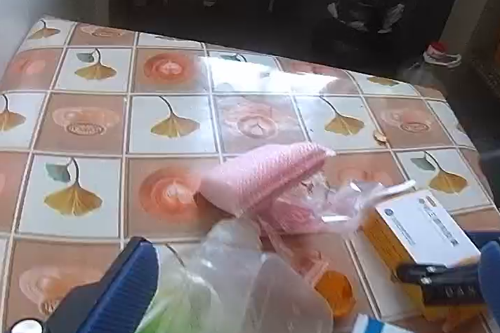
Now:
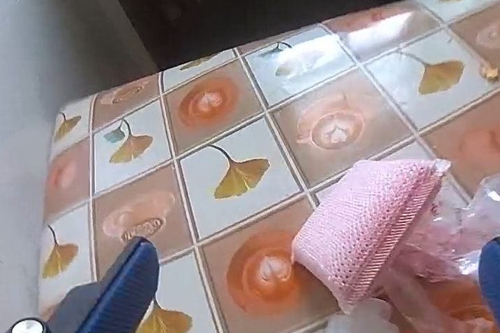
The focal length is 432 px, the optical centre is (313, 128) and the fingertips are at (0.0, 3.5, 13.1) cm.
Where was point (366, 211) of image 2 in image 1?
[268, 161]
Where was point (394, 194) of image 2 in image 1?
[293, 154]
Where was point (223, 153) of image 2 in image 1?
[168, 106]
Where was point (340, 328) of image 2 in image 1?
[226, 227]
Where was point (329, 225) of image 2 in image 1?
[235, 166]
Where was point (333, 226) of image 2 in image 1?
[238, 166]
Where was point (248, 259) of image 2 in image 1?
[161, 179]
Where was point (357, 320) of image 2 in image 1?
[237, 227]
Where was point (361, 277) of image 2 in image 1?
[253, 195]
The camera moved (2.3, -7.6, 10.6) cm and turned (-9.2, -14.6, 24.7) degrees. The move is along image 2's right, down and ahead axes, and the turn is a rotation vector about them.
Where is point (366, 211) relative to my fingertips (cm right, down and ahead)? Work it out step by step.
Same point in image 1: (268, 161)
Lens distortion: small
With the camera's turn undone = (268, 161) rotated by (9.2, 14.6, -24.7) degrees = (379, 85)
Shift in y = 85 - 211 = -126 px
Pixels from centre = 85 - 128 = -43 px
Depth = (focal length * move down - pixels from centre * move ahead) / shift = (432 * (-7.6) - (-43) * 10.6) / (-126) = (-3283.2 - (-455.8)) / (-126) = -2827.4 / (-126) = 22.4 cm
Right of the camera = (x - centre x) * depth / focal length = (366 - 313) * 22.4 / 432 = 2.7 cm
Down from the camera = (y - centre y) * depth / focal length = (211 - 128) * 22.4 / 432 = 4.3 cm
Offset = (right, down, depth) - fingertips = (2.7, 4.3, 22.4) - (0.0, 3.5, 13.1) = (2.7, 0.8, 9.3) cm
Would the fingertips close on that exact spot? no
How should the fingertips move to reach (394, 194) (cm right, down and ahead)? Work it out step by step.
Same point in image 1: (293, 154)
Lens distortion: small
With the camera's turn undone = (293, 154) rotated by (9.2, 14.6, -24.7) degrees = (399, 68)
Shift in y = 68 - 194 = -126 px
Pixels from centre = 68 - 128 = -60 px
Depth = (focal length * move down - pixels from centre * move ahead) / shift = (432 * (-7.6) - (-60) * 10.6) / (-126) = (-3283.2 - (-636)) / (-126) = -2647.2 / (-126) = 21.0 cm
Right of the camera = (x - centre x) * depth / focal length = (394 - 313) * 21.0 / 432 = 3.9 cm
Down from the camera = (y - centre y) * depth / focal length = (194 - 128) * 21.0 / 432 = 3.2 cm
Offset = (right, down, depth) - fingertips = (3.9, 3.2, 21.0) - (0.0, 3.5, 13.1) = (3.9, -0.3, 7.9) cm
Would the fingertips close on that exact spot? no
